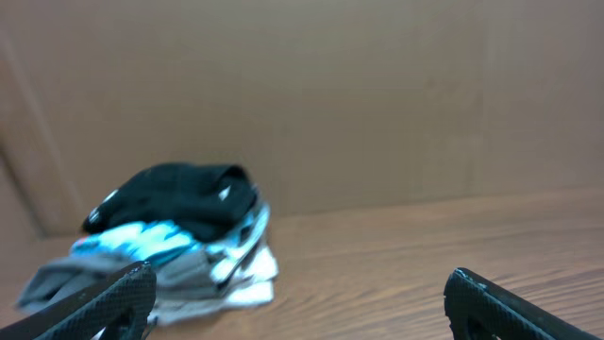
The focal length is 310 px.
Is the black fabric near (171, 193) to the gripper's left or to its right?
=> Left.
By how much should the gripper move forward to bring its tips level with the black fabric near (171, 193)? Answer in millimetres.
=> About 310 mm.
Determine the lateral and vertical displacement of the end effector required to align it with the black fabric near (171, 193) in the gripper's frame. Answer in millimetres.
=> 190 mm left / 150 mm down.
